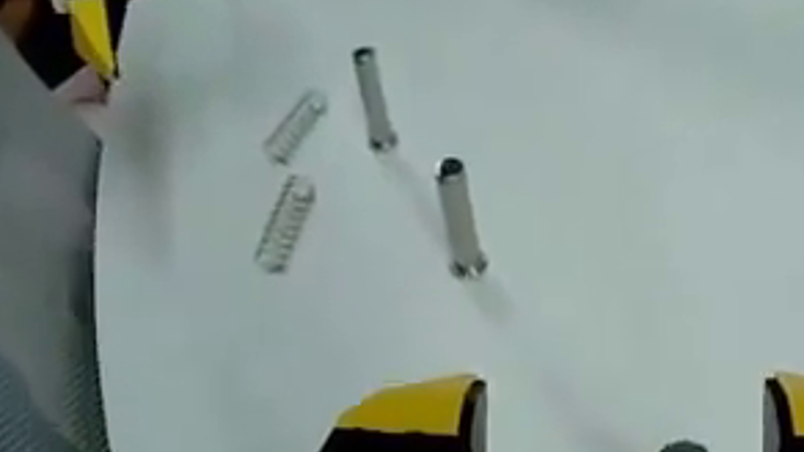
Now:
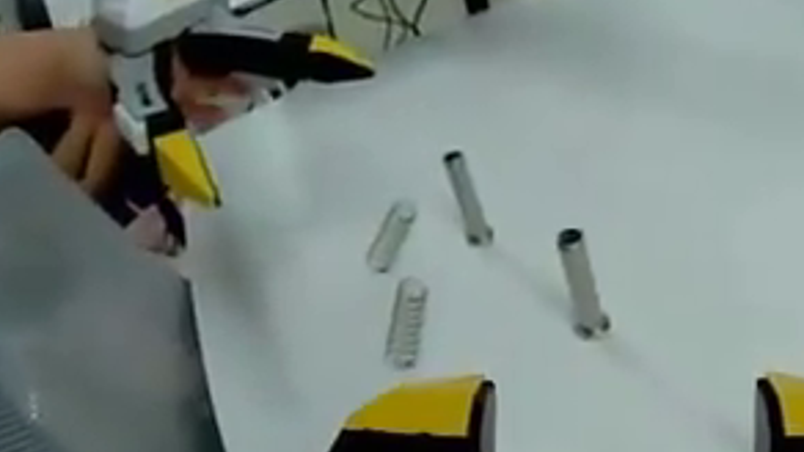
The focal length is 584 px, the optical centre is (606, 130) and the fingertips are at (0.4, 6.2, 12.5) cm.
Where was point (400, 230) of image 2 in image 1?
[308, 121]
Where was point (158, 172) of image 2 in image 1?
[70, 33]
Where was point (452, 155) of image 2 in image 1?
[363, 51]
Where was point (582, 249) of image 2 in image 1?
[462, 182]
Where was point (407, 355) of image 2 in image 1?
[278, 259]
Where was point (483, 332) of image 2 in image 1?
[364, 248]
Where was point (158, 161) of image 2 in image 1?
[71, 22]
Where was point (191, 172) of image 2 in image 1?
[95, 38]
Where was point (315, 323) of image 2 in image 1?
[202, 208]
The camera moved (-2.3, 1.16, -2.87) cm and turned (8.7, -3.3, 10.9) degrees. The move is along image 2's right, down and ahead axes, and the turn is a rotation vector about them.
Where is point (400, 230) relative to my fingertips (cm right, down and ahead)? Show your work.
Same point in image 1: (308, 121)
Lens distortion: too large to triangulate
Depth ≈ 34.8 cm
Right of the camera ≈ -13.0 cm
Down from the camera ≈ 6.3 cm
Offset = (right, down, depth) − fingertips = (-13.0, 6.3, 34.8) − (0.4, 6.2, 12.5) = (-13.4, 0.1, 22.3) cm
If I closed now, would that point be between the fingertips? no
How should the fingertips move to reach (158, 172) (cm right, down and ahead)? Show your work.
Same point in image 1: (70, 33)
Lens distortion: too large to triangulate
Depth ≈ 23.9 cm
Right of the camera ≈ -23.5 cm
Down from the camera ≈ 2.2 cm
Offset = (right, down, depth) − fingertips = (-23.5, 2.2, 23.9) − (0.4, 6.2, 12.5) = (-23.9, -4.0, 11.4) cm
If I closed now, would that point be between the fingertips? no
